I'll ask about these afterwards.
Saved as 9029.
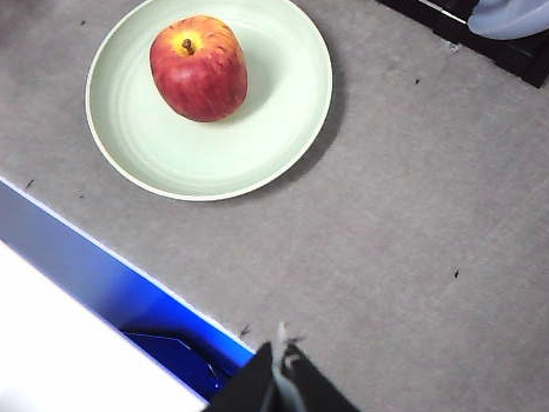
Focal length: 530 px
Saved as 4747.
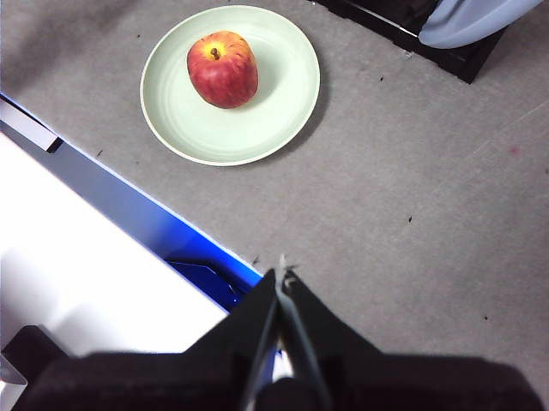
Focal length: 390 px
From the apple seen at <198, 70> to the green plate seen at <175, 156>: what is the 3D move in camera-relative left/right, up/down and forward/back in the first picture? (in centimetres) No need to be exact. left by 3 centimetres, down by 5 centimetres, forward by 5 centimetres
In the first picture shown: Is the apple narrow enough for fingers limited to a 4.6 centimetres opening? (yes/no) no
